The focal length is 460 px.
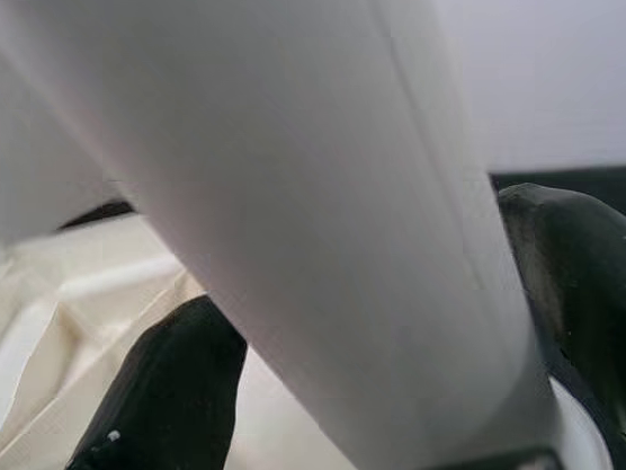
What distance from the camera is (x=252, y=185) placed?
0.057m

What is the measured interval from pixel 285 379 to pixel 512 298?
1.48 inches

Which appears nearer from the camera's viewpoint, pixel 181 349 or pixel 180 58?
pixel 180 58

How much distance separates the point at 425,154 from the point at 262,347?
0.119 ft

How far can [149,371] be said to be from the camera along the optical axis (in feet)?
0.236

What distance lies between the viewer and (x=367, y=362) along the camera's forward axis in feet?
0.210

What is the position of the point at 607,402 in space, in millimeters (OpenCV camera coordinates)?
(41, 23, 62)

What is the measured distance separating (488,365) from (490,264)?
16mm

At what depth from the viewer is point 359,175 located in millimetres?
56

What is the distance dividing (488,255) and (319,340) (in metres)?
0.027

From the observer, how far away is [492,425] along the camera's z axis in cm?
7.1

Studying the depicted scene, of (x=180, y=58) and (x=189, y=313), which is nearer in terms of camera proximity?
(x=180, y=58)

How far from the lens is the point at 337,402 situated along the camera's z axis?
6.9 centimetres

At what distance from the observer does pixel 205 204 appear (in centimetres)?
6.0

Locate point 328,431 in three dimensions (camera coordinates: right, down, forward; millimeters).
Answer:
(3, 33, 76)

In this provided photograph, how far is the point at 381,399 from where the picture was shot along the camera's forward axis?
0.067m

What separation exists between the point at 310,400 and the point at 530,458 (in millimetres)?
33

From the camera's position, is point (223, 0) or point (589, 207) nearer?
point (223, 0)

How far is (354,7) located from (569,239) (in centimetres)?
4.7

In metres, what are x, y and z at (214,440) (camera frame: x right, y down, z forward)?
(-0.016, 0.033, 0.074)

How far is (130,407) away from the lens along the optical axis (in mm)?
67
